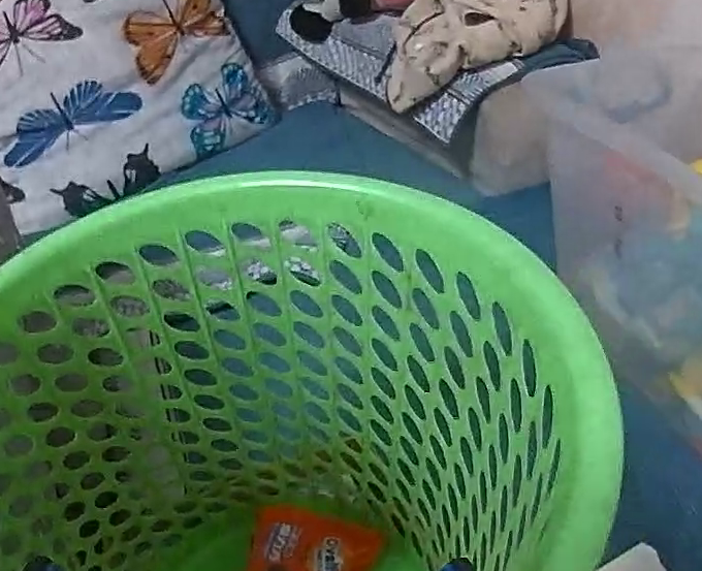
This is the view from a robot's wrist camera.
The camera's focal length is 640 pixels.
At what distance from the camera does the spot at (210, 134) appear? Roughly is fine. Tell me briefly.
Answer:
117 centimetres from the camera.
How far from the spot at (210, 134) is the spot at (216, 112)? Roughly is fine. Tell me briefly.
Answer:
Close to 5 centimetres.
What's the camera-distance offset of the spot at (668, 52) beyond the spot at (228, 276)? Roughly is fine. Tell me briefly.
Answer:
Estimated 30 centimetres.
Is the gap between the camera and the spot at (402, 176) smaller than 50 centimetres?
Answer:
No.
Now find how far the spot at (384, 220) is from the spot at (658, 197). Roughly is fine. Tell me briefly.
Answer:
Somewhere around 26 centimetres.
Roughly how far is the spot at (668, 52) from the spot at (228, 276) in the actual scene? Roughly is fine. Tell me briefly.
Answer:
The distance is about 59 centimetres.
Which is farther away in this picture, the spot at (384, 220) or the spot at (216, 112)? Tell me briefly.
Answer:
That would be the spot at (216, 112).
